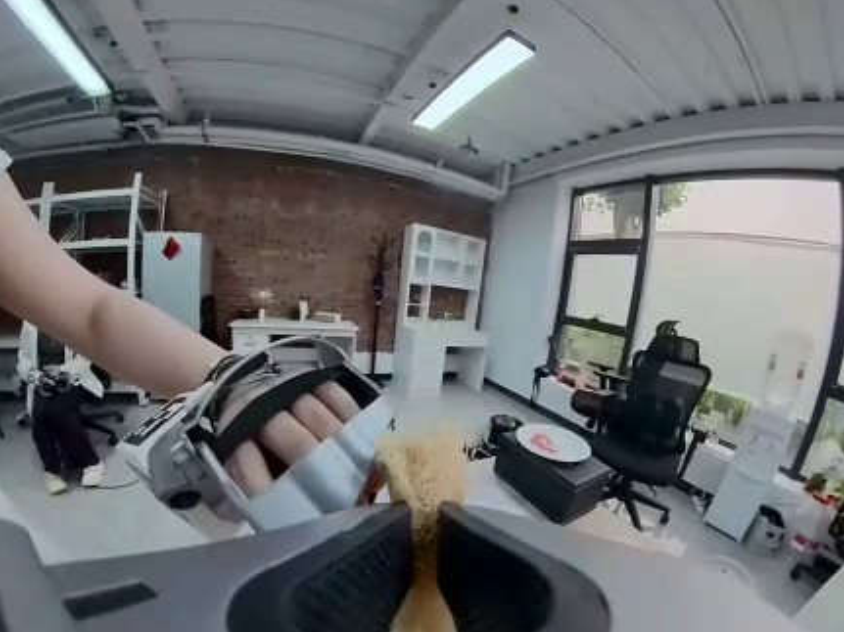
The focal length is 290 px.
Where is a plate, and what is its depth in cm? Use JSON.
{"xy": [551, 443], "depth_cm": 56.3}
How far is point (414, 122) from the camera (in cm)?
200.1
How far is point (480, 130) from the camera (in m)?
2.509
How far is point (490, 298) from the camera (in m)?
3.884
